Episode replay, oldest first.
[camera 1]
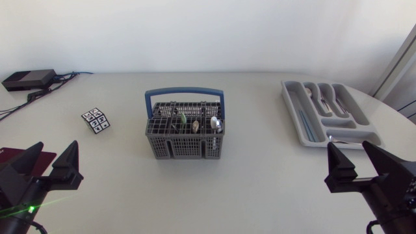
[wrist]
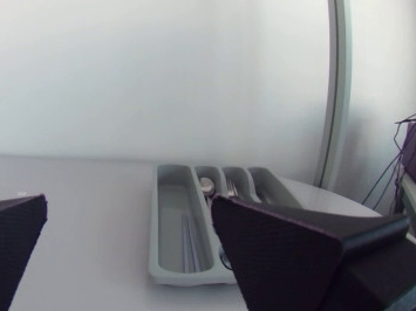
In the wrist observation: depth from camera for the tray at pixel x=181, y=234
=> 17.1 inches, roughly.
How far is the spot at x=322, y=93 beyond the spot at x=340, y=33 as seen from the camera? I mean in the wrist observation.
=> Close to 12.7 inches.
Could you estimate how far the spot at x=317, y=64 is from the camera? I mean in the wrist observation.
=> Estimated at 35.0 inches.
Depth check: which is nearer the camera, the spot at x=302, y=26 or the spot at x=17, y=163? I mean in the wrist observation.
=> The spot at x=17, y=163.
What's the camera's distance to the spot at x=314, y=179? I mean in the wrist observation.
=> About 30.3 inches.
